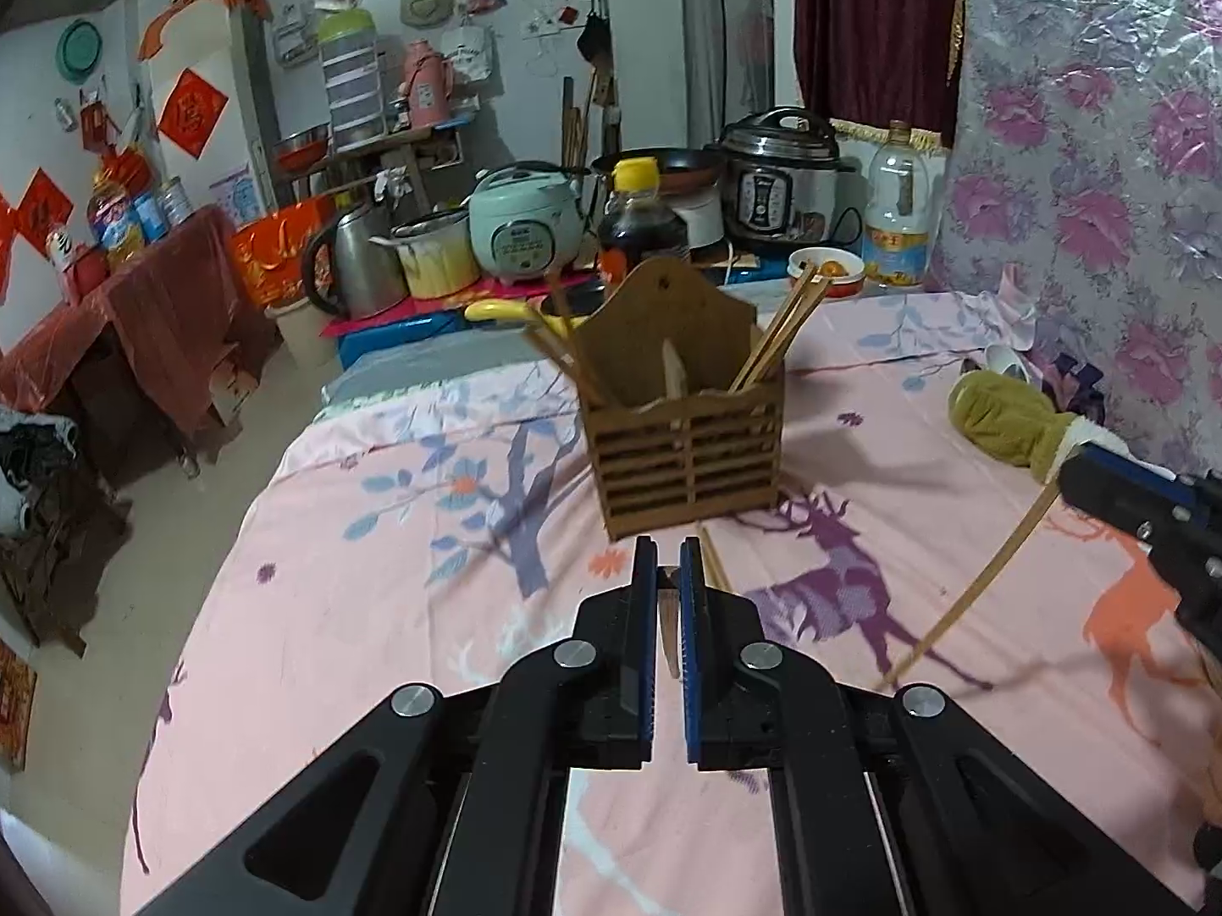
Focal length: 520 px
Since the kettle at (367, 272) won't move, the wooden slatted holder at (682, 447) must go to the left in the image to meet it.
Along the image's vertical axis, the wooden slatted holder at (682, 447) is displaced from the kettle in this direction: down.
Along the camera's depth axis, the kettle relative to the wooden slatted holder at (682, 447) is farther.
